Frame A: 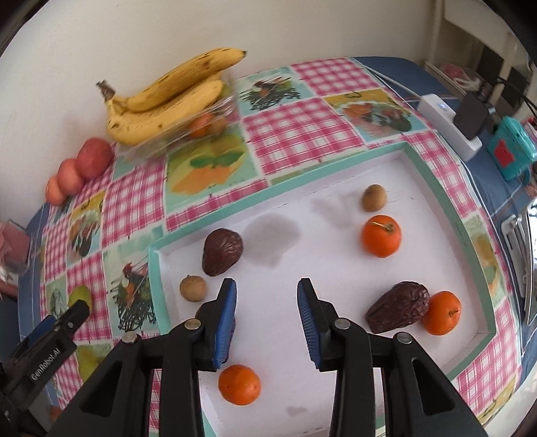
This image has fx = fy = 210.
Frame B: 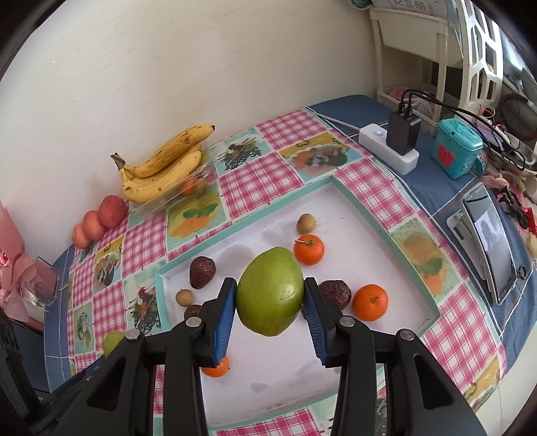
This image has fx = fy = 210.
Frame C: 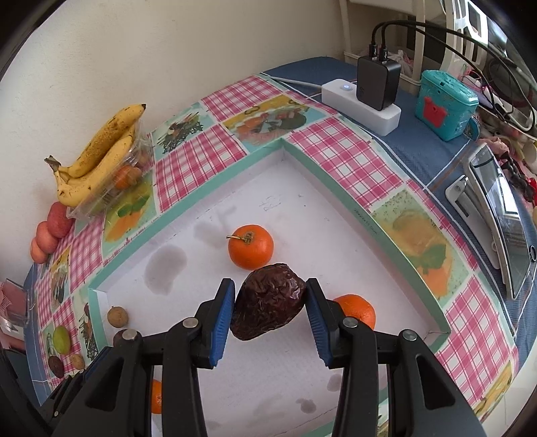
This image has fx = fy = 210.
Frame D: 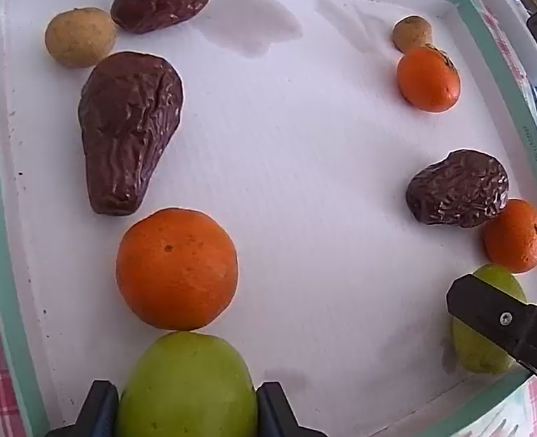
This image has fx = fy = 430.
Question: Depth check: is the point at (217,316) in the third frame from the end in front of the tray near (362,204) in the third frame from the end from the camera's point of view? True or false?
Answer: True.

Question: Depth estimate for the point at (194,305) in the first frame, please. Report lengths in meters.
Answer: 0.18

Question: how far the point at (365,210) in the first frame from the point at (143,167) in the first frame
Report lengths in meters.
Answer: 0.31

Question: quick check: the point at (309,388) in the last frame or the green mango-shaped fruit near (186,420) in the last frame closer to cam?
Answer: green mango-shaped fruit near (186,420) in the last frame

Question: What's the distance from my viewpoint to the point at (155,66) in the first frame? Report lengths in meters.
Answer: 0.26

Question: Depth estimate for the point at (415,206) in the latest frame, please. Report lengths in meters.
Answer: 0.19

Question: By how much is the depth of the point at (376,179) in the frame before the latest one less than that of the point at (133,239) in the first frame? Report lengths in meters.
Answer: 0.04

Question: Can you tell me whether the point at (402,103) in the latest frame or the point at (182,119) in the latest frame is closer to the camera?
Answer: point at (182,119) in the latest frame

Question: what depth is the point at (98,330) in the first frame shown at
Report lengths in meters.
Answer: 0.19

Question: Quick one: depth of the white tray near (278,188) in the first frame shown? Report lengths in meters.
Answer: 0.19

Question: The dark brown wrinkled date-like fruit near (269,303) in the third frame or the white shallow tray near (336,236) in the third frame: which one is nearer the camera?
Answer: dark brown wrinkled date-like fruit

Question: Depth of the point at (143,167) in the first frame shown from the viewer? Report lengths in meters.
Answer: 0.28

